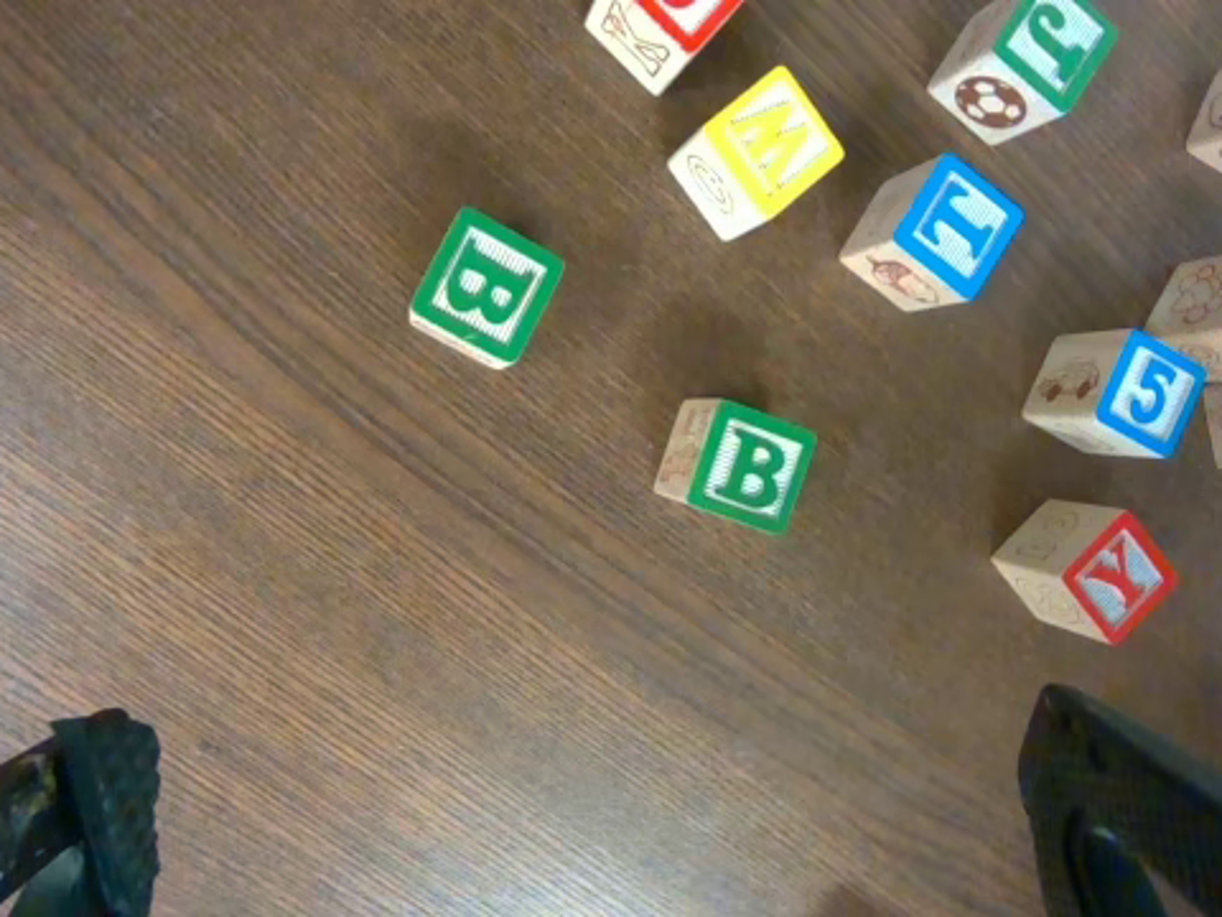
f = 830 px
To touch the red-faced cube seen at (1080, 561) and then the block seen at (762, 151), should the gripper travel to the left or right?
left

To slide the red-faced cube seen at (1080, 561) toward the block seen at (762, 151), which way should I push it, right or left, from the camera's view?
left

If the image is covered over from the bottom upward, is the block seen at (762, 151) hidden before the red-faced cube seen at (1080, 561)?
no

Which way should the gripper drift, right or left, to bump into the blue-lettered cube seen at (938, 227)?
right

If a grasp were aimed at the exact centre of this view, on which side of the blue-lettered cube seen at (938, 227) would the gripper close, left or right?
left

